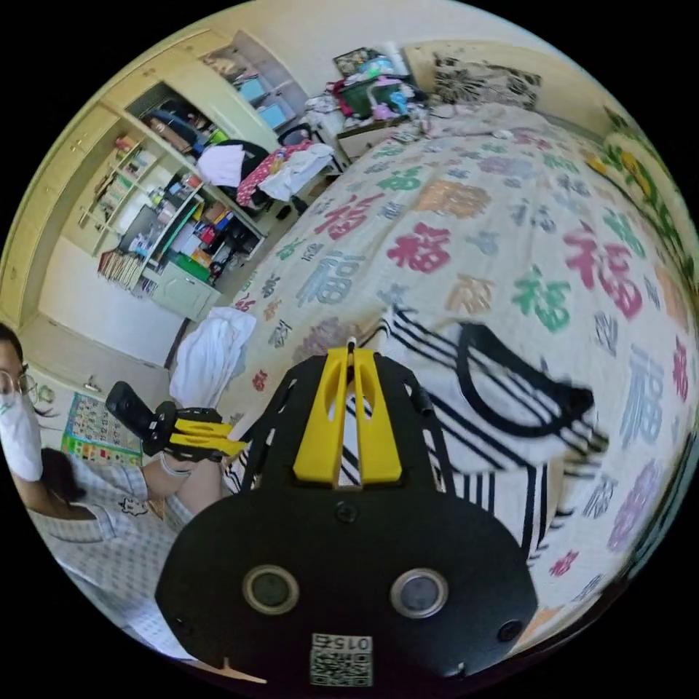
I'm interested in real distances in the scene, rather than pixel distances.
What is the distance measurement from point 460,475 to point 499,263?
1.081ft

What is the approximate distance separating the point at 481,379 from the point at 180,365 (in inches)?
29.61

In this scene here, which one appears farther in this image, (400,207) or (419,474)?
(400,207)

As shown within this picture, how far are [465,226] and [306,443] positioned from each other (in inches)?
17.99

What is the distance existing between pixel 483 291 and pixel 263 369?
457 mm

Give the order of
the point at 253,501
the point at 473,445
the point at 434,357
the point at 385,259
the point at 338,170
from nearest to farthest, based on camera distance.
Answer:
the point at 253,501 → the point at 473,445 → the point at 434,357 → the point at 385,259 → the point at 338,170

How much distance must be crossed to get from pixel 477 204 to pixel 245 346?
2.188ft

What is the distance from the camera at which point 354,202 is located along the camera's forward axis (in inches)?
21.08

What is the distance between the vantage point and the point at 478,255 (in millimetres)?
294

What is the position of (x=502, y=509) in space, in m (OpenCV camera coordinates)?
(0.190, 0.194, 0.168)

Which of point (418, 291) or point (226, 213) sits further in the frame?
point (226, 213)

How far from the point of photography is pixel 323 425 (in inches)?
2.92

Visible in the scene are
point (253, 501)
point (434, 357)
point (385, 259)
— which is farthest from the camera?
point (385, 259)

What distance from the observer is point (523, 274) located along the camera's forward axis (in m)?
0.24

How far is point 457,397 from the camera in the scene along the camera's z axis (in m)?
0.25

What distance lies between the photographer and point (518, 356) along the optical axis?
8.71 inches

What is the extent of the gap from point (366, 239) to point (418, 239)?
124mm

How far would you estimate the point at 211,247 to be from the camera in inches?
68.27

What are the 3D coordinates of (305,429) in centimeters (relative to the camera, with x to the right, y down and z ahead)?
(-1.7, 2.8, 7.2)

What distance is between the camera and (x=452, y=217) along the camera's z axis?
34.6 cm

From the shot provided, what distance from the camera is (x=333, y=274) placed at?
0.44 meters

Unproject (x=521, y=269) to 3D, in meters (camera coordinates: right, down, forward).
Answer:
(0.280, -0.138, 0.248)

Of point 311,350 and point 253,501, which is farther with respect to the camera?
point 311,350
